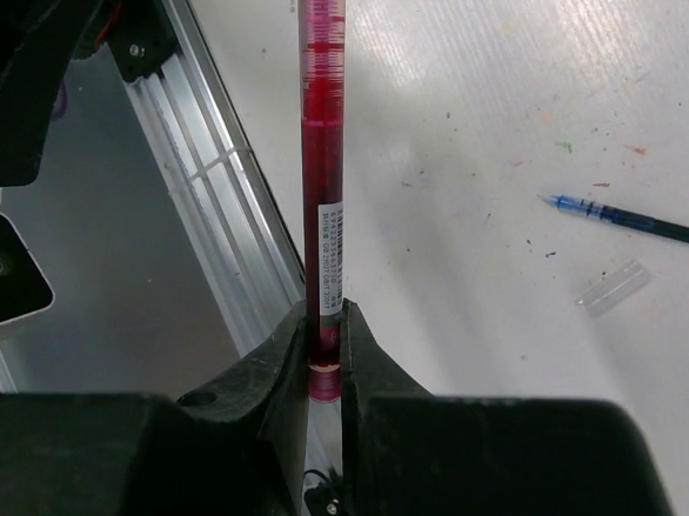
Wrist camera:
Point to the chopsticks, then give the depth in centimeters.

No chopsticks visible.

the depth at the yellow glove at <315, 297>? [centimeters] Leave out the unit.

Not in the image.

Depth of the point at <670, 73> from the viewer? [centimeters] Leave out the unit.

25.7

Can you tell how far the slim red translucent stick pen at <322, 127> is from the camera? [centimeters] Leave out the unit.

9.9

